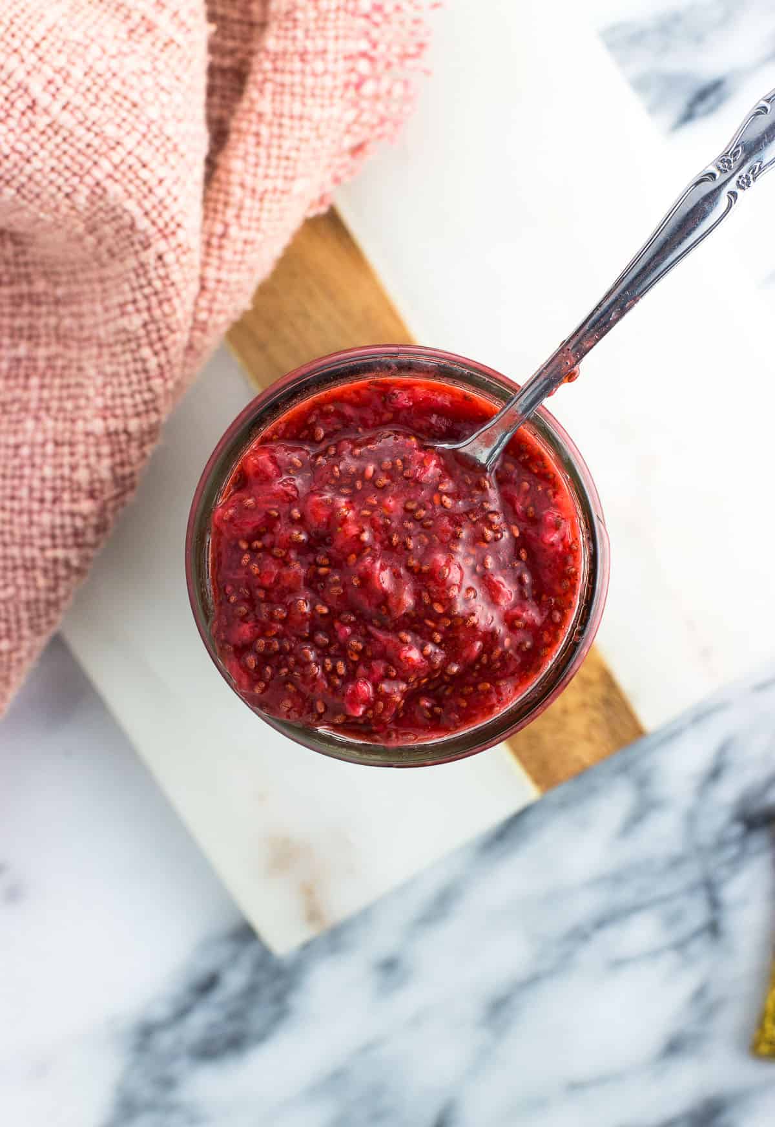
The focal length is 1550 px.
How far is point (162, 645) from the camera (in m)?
0.350
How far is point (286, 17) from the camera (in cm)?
31.5
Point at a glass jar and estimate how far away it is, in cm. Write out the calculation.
Location: (426, 372)
Edges: (277, 382), (544, 707)
Size in the image = sqrt((544 - 277)^2 + (707 - 382)^2) = 421 px
True size: about 7.9 cm
Distance = focal length * true size / size in the image = 1550 * 7.9 / 421 = 29.1 cm
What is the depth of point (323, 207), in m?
0.335
